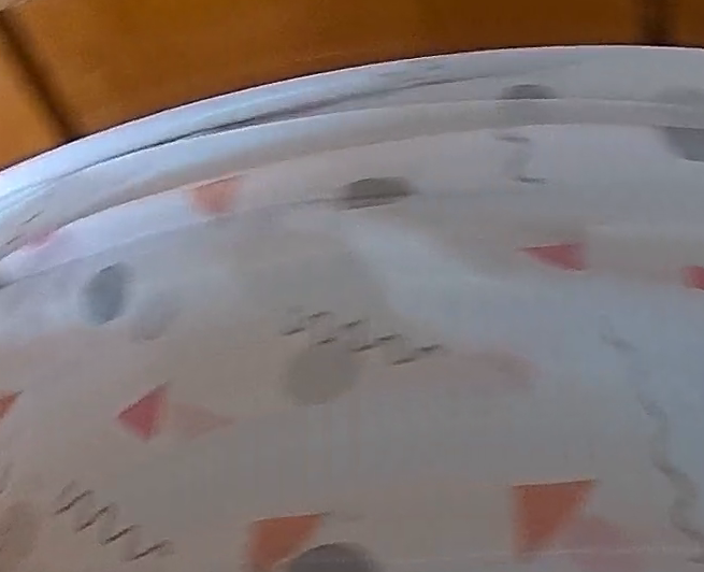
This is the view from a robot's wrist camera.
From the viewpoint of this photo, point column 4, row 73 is 42.1 centimeters away.
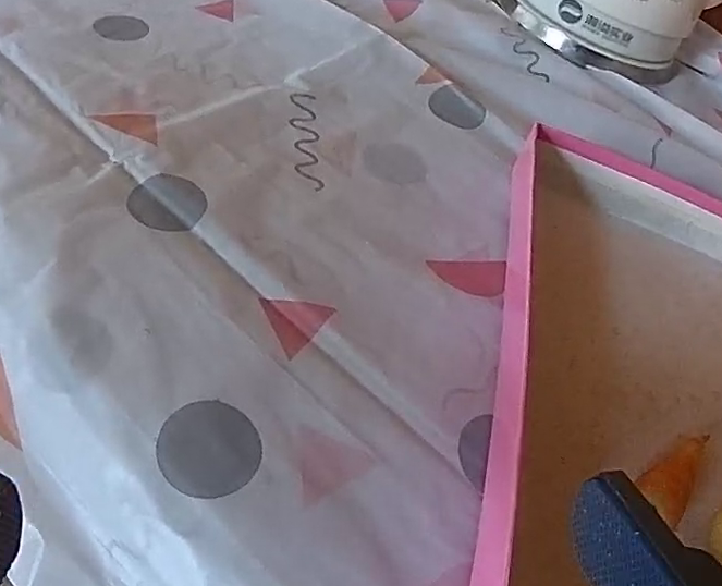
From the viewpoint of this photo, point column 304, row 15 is 37.0 centimeters away.
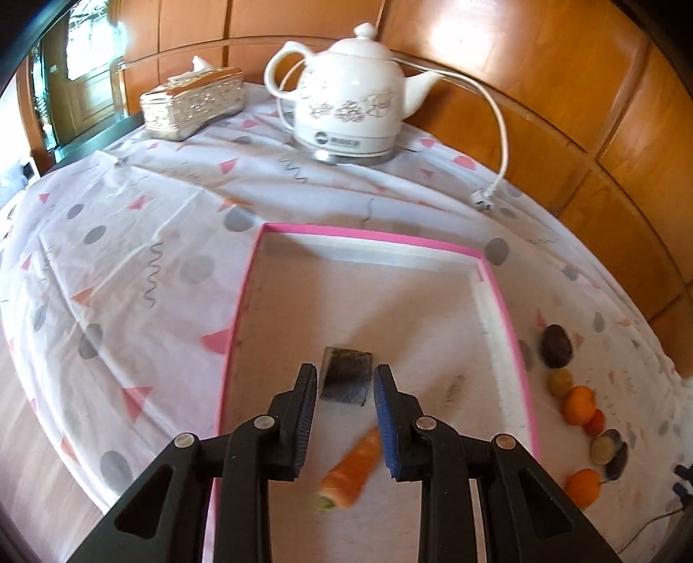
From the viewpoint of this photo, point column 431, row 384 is 16.8 centimeters away.
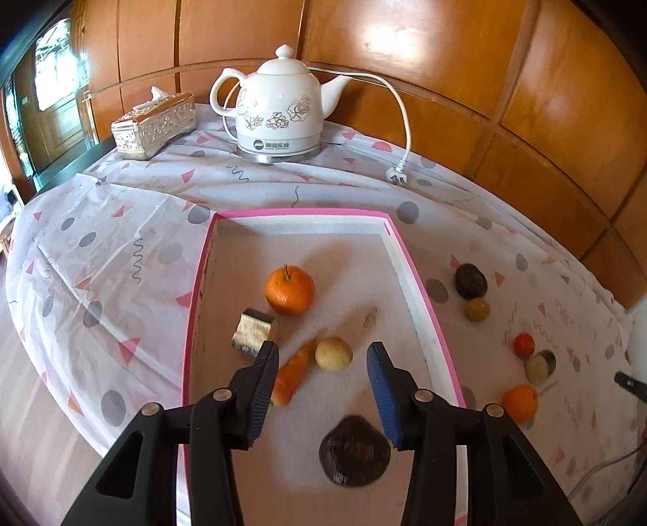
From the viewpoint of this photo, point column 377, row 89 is 34.5 centimeters away.
